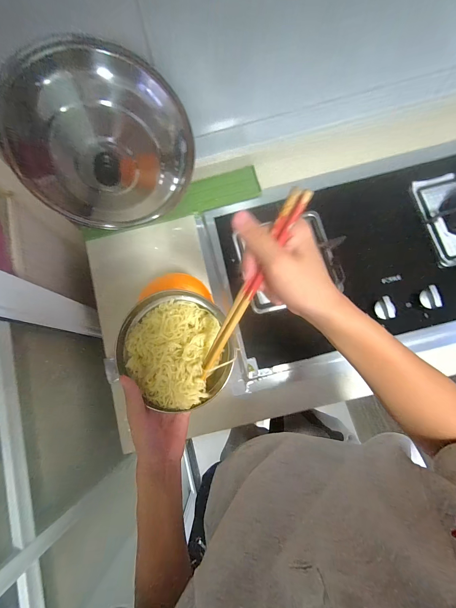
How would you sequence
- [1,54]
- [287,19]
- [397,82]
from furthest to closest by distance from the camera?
[397,82] → [287,19] → [1,54]

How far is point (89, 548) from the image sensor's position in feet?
1.39

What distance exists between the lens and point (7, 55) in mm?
393

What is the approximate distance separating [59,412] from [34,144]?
0.50 metres

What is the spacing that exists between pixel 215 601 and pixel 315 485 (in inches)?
6.49

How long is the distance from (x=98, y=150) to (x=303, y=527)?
64.4cm

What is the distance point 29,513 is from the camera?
327 millimetres

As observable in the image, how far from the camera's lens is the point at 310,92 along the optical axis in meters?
0.65

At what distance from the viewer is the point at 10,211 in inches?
21.19

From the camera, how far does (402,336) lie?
61.9 centimetres

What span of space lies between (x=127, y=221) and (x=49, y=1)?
1.190 feet

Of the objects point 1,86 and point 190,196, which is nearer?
point 1,86

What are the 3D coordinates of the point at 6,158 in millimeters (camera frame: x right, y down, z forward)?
(-398, -257, 474)

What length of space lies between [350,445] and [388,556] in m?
0.20

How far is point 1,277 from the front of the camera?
0.40 meters

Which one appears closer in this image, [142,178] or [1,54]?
[1,54]

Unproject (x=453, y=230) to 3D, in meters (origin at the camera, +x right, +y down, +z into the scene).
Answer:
(0.500, -0.159, 0.648)

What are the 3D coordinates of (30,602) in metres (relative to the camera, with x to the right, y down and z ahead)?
(-0.251, 0.378, 0.294)

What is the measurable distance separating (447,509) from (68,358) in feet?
2.01

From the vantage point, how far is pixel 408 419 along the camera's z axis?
0.912 ft

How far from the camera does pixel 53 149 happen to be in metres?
0.51

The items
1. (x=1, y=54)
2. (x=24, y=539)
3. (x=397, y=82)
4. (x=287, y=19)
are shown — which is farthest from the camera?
(x=397, y=82)
